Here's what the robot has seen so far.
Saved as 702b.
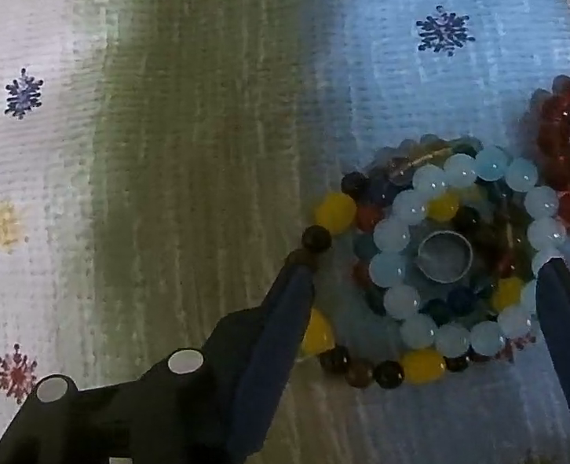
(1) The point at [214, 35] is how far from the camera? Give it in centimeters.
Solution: 18.1 centimetres
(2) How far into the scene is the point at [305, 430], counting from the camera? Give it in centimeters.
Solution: 15.4 centimetres
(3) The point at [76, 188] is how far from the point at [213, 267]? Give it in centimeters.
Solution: 6.4 centimetres
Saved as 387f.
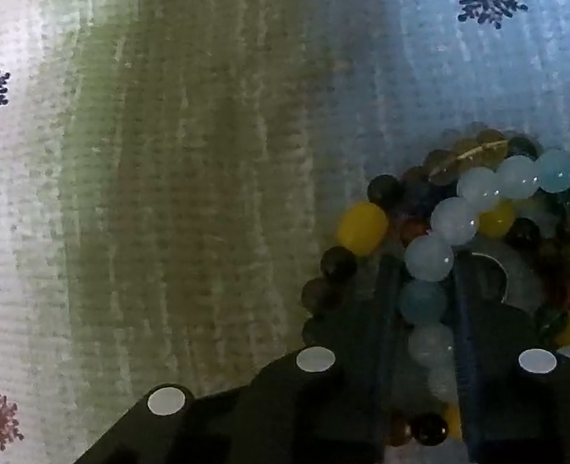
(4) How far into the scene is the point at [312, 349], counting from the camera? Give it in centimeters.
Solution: 8.7 centimetres
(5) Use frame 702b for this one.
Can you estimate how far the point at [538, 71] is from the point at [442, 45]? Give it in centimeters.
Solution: 4.0 centimetres
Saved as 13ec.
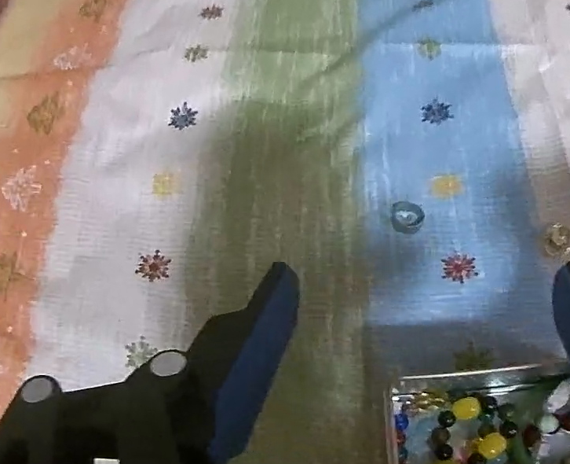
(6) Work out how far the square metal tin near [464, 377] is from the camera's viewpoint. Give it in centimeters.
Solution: 20.7 centimetres
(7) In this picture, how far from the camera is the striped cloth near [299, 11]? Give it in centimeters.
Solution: 37.8 centimetres
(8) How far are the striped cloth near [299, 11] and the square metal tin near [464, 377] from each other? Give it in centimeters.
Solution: 31.4 centimetres
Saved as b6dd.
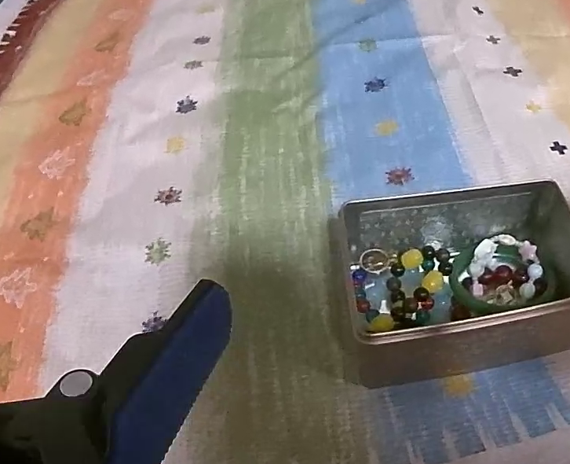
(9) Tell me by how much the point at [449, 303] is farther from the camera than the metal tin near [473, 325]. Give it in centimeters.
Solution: 7.1 centimetres
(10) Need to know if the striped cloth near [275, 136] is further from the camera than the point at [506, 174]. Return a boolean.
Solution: true
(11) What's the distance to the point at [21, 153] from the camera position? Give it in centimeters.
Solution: 44.6 centimetres
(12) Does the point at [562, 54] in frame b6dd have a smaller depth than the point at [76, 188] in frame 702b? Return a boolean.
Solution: false
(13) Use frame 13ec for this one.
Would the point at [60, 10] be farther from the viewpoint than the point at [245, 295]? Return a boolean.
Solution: true
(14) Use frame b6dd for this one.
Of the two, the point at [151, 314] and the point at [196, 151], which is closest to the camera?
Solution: the point at [151, 314]
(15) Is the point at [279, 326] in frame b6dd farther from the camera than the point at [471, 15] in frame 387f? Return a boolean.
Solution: true
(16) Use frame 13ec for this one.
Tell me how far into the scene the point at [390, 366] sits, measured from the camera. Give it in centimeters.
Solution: 25.9 centimetres
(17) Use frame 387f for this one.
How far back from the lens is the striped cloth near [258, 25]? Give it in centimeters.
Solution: 13.9 centimetres
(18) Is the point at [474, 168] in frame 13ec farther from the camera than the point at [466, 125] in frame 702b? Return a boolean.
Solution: true
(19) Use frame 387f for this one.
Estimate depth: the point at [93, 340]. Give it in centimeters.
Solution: 13.7 centimetres
